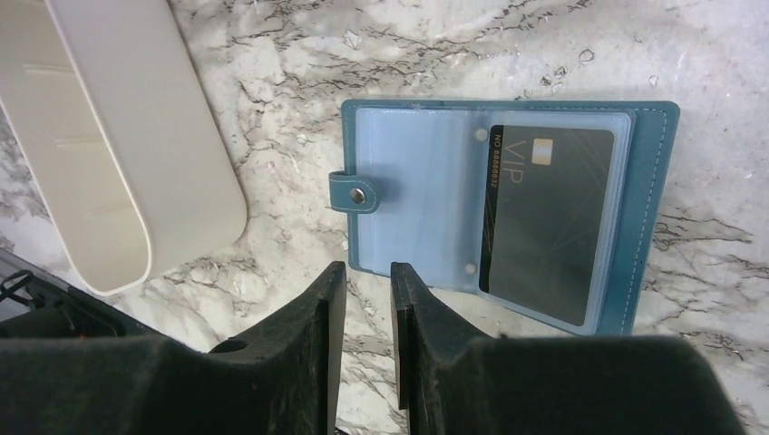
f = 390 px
Q1. Report the distance the card holder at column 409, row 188 lies ahead of the fingertips along the gripper's heading. I need it in inches. Format: JSON
A1. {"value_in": 3}

Q2. Which direction, left or right, aligns the end effector with the card holder? Format: JSON
A2. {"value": "right"}

Q3. how much further does the gripper need to advance to be level with the dark VIP card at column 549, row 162
I need it in inches. Format: JSON
A3. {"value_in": 2}

Q4. Does the end effector have to travel left to line up with the dark VIP card? Format: JSON
A4. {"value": false}

